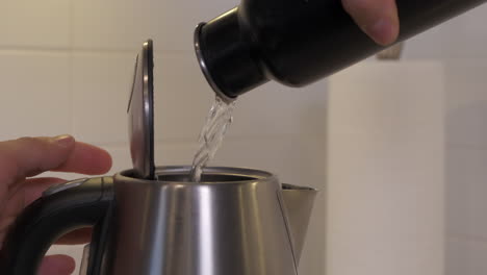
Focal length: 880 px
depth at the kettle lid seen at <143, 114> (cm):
62.4
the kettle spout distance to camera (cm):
70.8
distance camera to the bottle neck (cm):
64.3
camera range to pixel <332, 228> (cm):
95.6
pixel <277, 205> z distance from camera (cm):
66.0
